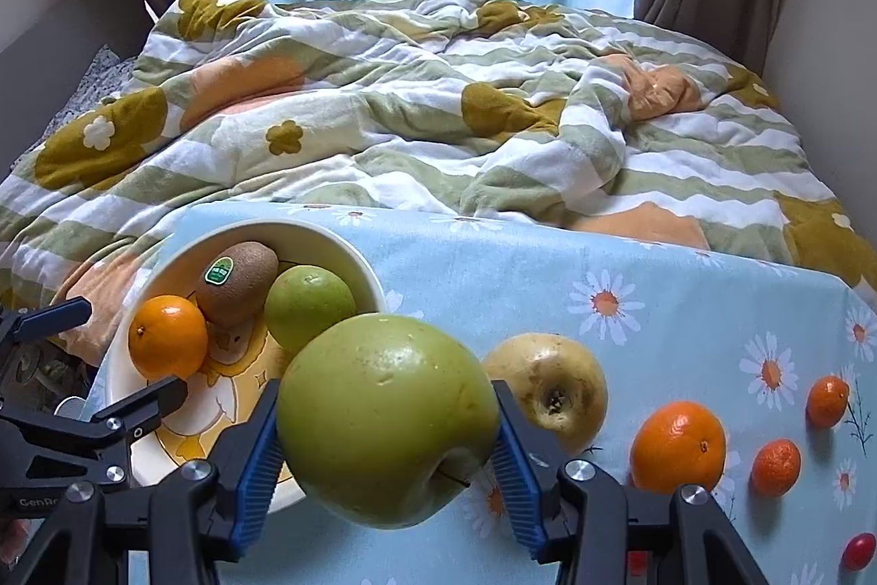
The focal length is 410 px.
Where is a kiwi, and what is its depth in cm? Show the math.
Position in the image: (232, 286)
Edges: (215, 324), (256, 242)
Span in pixels = √((256 − 215)² + (324 − 242)²) = 92 px
Physical span ≈ 6.0 cm
Distance from the camera = focal length × physical span ÷ span in pixels = 410 × 6.0 ÷ 92 = 26.7 cm
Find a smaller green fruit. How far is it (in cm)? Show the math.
Position in the image: (310, 298)
Edges: (267, 327), (340, 279)
Span in pixels = √((340 − 267)² + (327 − 279)²) = 87 px
Physical span ≈ 5.0 cm
Distance from the camera = focal length × physical span ÷ span in pixels = 410 × 5.0 ÷ 87 = 23.6 cm
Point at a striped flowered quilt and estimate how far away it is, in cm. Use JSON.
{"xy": [433, 95], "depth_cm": 61.8}
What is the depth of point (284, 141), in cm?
64.5
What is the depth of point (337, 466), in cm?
7.8
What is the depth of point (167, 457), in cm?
22.2
